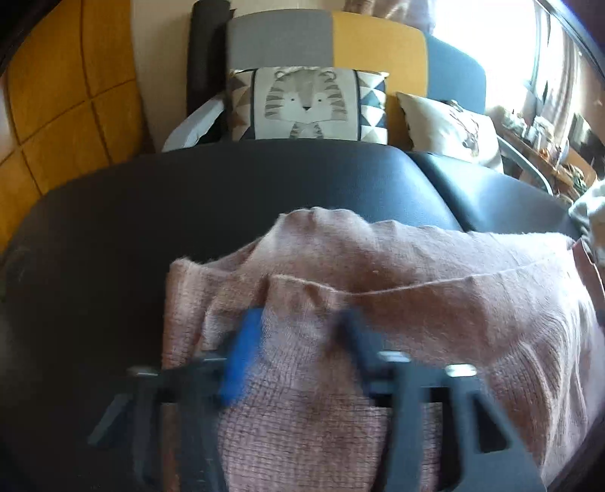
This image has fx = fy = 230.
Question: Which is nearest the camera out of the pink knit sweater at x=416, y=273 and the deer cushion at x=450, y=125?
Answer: The pink knit sweater.

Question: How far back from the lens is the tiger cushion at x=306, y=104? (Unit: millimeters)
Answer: 596 mm.

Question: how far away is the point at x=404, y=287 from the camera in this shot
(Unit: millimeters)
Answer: 110 mm.

